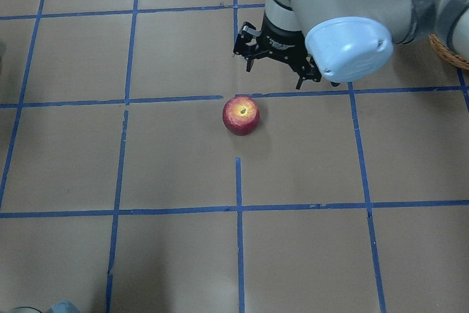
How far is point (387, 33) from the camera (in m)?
0.40
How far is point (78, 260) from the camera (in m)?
0.76
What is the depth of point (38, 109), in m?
0.90
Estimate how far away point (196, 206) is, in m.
0.79
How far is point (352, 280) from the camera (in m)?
0.72
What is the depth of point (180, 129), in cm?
86.2
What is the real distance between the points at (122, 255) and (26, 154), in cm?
30.5
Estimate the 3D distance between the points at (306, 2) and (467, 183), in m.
0.57
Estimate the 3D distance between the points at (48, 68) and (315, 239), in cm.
69.2
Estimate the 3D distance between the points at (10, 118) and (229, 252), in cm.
56.1
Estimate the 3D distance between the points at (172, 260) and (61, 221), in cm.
23.3
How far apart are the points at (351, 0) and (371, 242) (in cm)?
51.2
